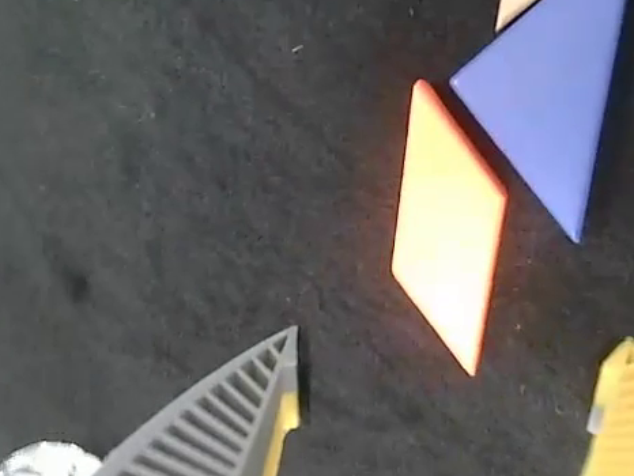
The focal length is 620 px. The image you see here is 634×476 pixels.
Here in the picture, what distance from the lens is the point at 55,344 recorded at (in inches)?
8.95

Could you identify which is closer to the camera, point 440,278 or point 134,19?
point 440,278

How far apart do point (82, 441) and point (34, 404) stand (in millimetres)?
24

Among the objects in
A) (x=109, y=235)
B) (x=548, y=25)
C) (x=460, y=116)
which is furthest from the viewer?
(x=109, y=235)

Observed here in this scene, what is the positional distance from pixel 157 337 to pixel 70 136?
70 mm

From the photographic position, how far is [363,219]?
0.166m

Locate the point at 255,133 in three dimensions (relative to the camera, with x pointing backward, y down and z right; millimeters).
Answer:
(-172, -29, -17)

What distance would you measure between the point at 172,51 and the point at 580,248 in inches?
4.73

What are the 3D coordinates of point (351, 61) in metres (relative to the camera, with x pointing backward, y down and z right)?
(-0.156, -0.044, 0.009)

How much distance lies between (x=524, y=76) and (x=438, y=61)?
0.89 inches

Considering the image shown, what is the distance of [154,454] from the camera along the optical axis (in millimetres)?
92

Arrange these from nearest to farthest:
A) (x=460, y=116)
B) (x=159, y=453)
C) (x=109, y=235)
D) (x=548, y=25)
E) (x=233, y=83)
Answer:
(x=159, y=453), (x=548, y=25), (x=460, y=116), (x=233, y=83), (x=109, y=235)

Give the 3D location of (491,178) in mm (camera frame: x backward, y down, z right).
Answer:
(-143, -14, 41)

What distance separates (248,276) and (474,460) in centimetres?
8.4

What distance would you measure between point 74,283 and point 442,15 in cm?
14.8

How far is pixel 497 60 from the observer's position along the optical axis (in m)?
0.135

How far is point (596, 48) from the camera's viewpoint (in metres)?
0.127

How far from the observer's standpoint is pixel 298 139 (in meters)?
0.167

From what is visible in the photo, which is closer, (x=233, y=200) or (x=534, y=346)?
(x=534, y=346)

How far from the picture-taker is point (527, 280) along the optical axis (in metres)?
0.153

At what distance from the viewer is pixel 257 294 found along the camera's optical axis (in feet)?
0.610

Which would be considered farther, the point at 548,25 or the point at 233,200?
the point at 233,200

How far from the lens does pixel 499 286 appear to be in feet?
0.514
